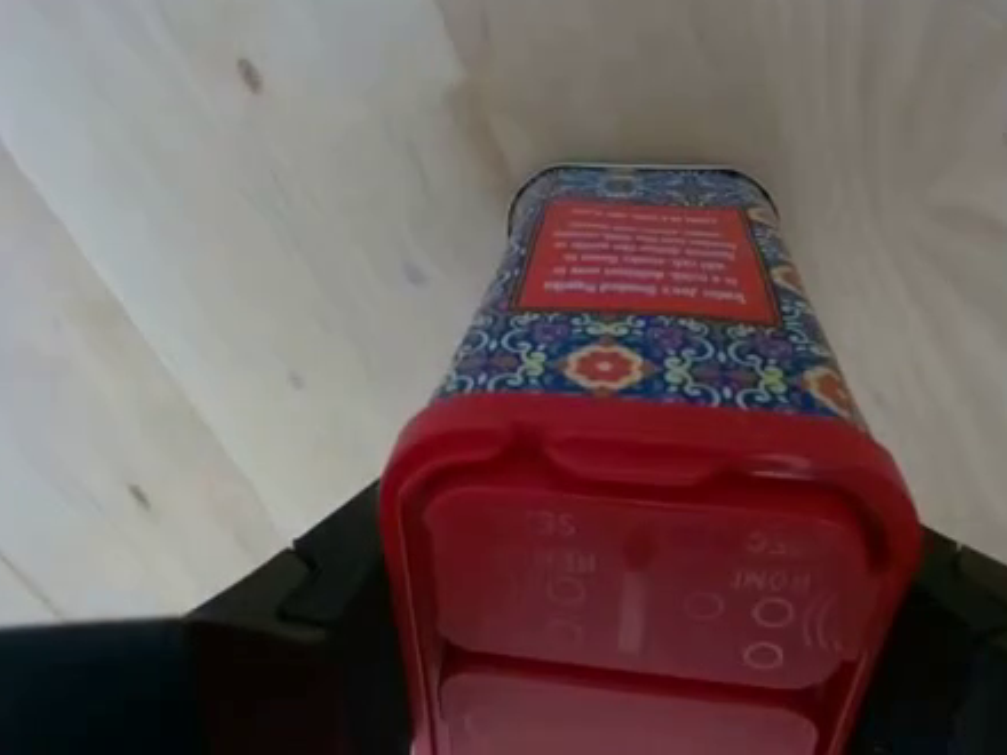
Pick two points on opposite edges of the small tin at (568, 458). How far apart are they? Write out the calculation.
Physical size ≈ 4.2 cm
Opposite edges: (390, 458), (891, 458)
Size in the image = 891 - 390 = 501 px
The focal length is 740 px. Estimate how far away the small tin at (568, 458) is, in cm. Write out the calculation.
Depth = focal length · physical size / size in the image = 740 · 4.2 / 501 = 6.2 cm
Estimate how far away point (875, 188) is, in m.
0.132
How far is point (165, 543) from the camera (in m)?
0.200
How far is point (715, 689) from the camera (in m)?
0.069
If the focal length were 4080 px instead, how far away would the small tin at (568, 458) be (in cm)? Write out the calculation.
Depth = focal length · physical size / size in the image = 4080 · 4.2 / 501 = 34.2 cm
